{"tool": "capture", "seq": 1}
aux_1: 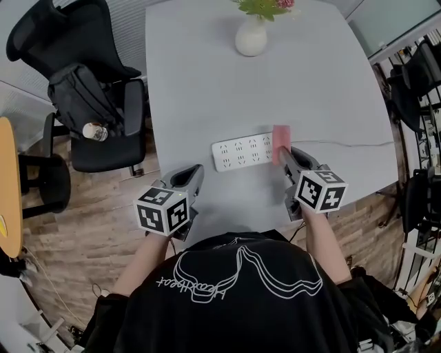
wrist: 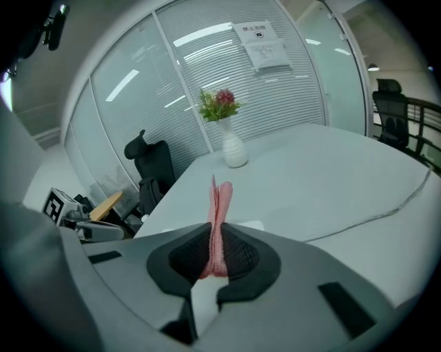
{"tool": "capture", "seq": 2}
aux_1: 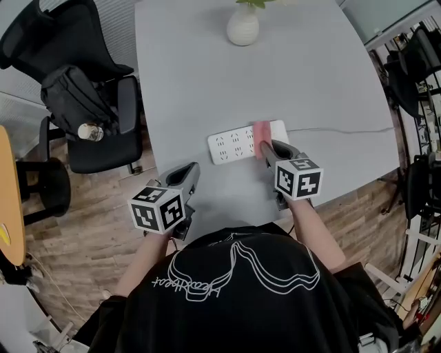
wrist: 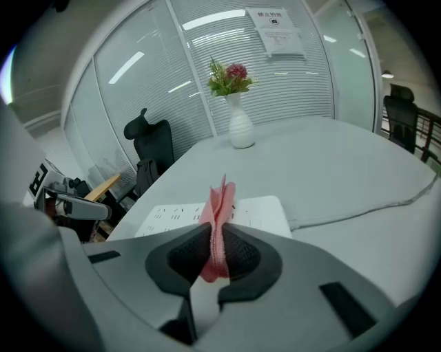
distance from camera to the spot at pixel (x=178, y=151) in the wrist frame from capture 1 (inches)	35.8
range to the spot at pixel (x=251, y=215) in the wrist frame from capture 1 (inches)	8.2
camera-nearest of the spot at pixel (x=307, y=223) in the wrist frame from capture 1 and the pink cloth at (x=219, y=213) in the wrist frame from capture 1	pink cloth at (x=219, y=213) in the wrist frame from capture 1
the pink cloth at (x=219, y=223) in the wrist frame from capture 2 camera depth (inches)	4.0
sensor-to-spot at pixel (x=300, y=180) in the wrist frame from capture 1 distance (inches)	9.0
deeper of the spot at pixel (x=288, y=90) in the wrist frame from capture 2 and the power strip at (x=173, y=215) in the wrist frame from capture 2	spot at pixel (x=288, y=90) in the wrist frame from capture 2
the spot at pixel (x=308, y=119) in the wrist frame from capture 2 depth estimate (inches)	20.9
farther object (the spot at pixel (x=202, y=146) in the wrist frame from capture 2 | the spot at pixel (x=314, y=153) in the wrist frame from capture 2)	spot at pixel (x=202, y=146) in the wrist frame from capture 2
